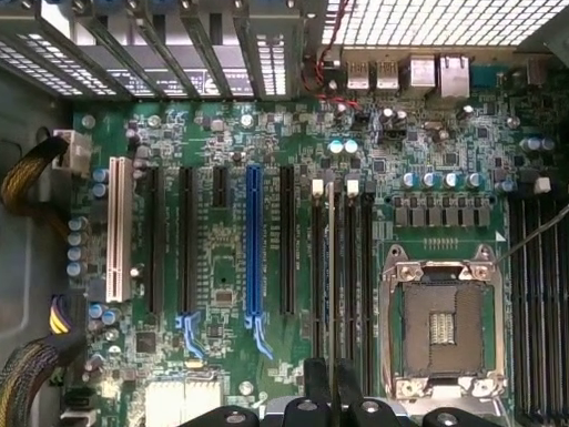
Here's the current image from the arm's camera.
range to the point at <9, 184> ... 20.6 cm
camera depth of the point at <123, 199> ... 26.1 cm
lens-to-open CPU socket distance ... 26.9 cm
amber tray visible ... N
